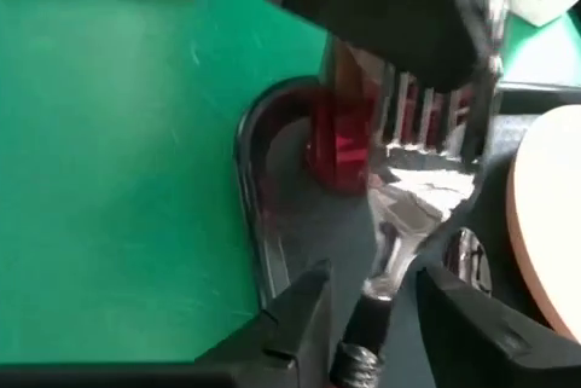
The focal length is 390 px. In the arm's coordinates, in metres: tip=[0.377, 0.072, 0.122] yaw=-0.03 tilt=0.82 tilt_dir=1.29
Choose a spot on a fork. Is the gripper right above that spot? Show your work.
Fork: pixel (388, 261)
Where the gripper would land: (385, 283)
Offset right in the picture: about -0.004 m
Offset up in the picture: about 0.002 m
Picture right, in the arm's axes = (cos(yaw), sin(yaw)) = (cos(-0.03), sin(-0.03)) = (1.000, -0.030)
Picture up, in the arm's axes = (-sin(yaw), cos(yaw)) = (0.030, 1.000)
Move = offset right * picture right + offset up * picture up = -0.004 * (1.000, -0.030) + 0.002 * (0.030, 1.000) = (-0.004, 0.002) m
Target = tip + move = (0.377, 0.072) + (-0.004, 0.002) = (0.373, 0.074) m
Distance to move = sqrt((-0.004)^2 + 0.002^2) = 0.004 m
Lined up (within 0.02 m)? 0.004 < 0.02, so yes
